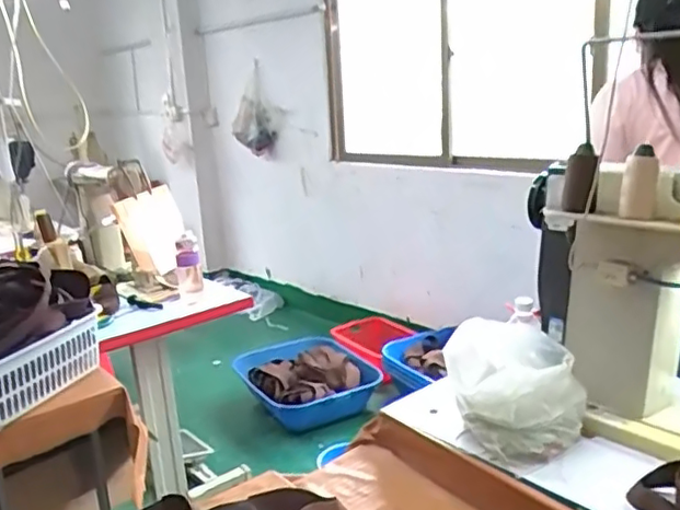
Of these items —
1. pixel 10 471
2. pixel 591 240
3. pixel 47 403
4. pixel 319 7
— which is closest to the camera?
pixel 591 240

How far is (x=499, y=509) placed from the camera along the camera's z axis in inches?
40.53

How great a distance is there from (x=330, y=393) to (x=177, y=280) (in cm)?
82.2

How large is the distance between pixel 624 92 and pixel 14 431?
1.42 m

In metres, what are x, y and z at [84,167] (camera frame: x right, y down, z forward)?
(-0.788, -0.269, 2.011)

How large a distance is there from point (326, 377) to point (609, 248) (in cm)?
170.6

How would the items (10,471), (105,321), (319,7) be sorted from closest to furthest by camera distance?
(10,471) → (105,321) → (319,7)

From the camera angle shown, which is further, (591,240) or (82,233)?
(82,233)

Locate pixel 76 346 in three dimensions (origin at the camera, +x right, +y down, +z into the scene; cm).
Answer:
(-60.3, 20.9, 148.7)

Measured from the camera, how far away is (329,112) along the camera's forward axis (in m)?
2.85

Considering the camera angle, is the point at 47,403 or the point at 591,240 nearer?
the point at 591,240

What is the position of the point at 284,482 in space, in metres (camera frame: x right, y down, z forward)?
(-0.096, 0.389, 1.121)

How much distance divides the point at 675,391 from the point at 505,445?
332 mm

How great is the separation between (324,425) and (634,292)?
1.66 metres

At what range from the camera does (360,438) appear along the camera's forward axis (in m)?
1.26

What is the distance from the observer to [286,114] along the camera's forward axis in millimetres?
2789

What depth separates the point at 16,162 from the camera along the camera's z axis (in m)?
2.52

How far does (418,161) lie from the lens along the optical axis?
9.044 feet

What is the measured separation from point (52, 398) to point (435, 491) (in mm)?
844

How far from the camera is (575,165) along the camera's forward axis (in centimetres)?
100.8

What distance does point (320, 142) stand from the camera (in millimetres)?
2937

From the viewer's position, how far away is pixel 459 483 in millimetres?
1118
